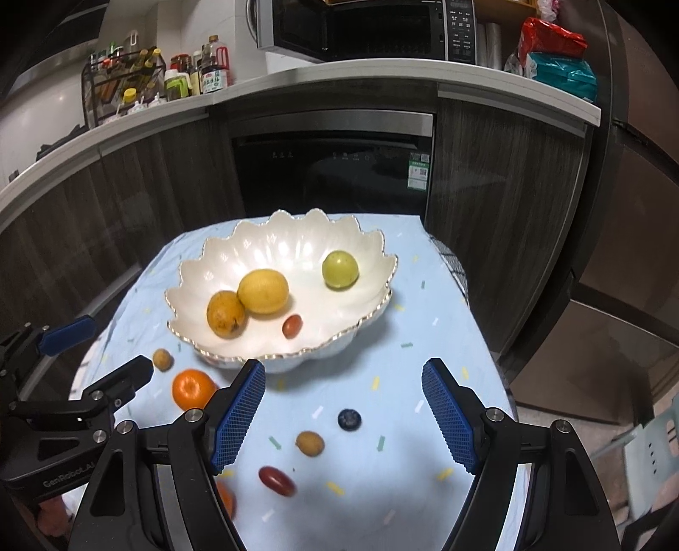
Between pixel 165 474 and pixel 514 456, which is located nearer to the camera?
pixel 514 456

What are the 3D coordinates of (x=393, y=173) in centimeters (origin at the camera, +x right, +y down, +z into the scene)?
(11.2, -26.4, 53.0)

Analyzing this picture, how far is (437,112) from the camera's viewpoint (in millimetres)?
398

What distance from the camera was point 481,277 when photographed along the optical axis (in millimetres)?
584

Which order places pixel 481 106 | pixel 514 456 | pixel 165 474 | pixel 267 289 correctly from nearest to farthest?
pixel 514 456 → pixel 165 474 → pixel 267 289 → pixel 481 106

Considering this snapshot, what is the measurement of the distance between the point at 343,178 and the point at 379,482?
0.604 metres

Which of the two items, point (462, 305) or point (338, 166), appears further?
point (338, 166)

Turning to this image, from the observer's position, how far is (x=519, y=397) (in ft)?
1.966

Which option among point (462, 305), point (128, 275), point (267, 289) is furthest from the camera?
point (128, 275)

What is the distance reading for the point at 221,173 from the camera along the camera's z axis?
716 mm

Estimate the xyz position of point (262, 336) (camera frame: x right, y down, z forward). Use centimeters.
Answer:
(-9.5, 5.1, 29.3)

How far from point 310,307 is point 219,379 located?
5.62 inches

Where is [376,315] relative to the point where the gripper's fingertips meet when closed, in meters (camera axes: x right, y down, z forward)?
(0.030, -0.015, 0.116)

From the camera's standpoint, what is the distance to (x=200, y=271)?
331mm

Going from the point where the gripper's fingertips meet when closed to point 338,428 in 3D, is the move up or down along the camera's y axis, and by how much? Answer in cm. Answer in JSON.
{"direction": "down", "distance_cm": 8.6}

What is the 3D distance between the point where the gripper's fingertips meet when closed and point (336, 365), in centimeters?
14.3

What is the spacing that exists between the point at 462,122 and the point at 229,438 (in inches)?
22.10

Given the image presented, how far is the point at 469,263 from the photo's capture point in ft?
1.902

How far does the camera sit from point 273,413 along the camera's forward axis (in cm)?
22.6

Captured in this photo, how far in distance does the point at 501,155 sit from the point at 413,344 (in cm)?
41.5

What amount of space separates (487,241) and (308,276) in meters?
0.415

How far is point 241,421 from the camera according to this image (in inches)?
3.21

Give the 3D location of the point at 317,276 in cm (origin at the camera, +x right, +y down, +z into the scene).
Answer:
(-3.7, -2.3, 37.3)

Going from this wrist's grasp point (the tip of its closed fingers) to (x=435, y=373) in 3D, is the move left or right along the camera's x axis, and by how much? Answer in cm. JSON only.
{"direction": "right", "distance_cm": 3.8}

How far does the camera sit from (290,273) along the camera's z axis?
1.254ft

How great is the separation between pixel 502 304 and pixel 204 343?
66.3 centimetres

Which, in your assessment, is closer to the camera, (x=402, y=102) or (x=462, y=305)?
(x=462, y=305)
